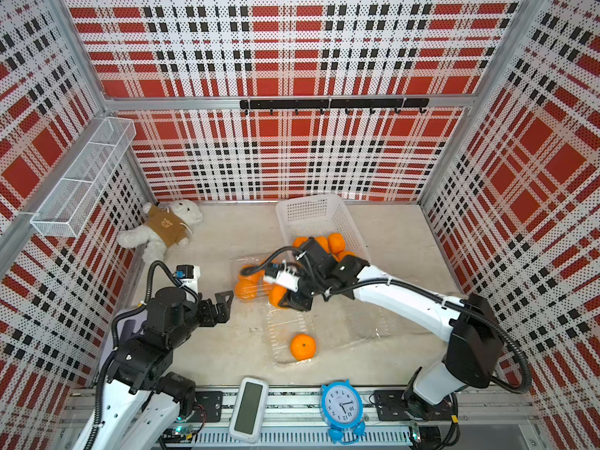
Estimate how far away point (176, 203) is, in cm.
108.6
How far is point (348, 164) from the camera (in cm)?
115.1
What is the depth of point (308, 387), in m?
0.79
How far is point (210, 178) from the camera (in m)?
1.20
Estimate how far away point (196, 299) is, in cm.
61.5
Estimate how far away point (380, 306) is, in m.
0.55
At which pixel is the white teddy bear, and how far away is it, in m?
(163, 227), 1.052 m
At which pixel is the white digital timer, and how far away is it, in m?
(251, 402), 0.719 m
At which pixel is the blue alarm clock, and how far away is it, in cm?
(341, 404), 72.7 cm
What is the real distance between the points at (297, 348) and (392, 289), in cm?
39.4
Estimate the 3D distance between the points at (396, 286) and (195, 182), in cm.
94.3
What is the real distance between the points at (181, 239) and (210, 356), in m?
0.43
